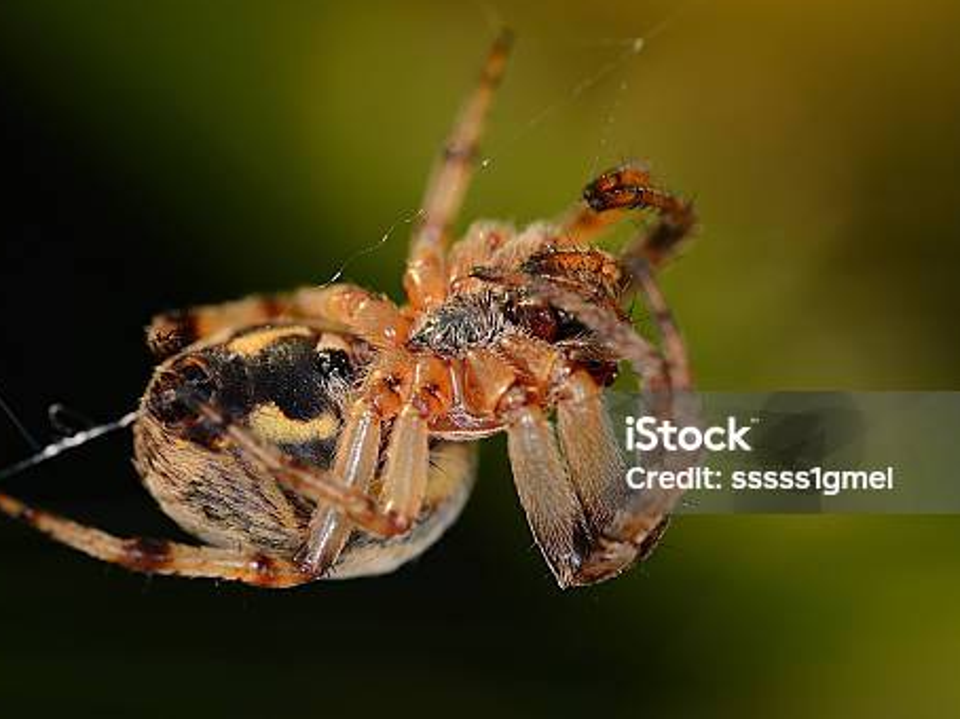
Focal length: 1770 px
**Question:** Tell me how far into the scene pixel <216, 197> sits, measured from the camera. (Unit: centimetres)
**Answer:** 4.2 cm.

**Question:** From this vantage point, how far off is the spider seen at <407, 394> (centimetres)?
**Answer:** 3.5 cm.

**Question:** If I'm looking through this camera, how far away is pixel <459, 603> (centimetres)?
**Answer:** 4.4 cm.

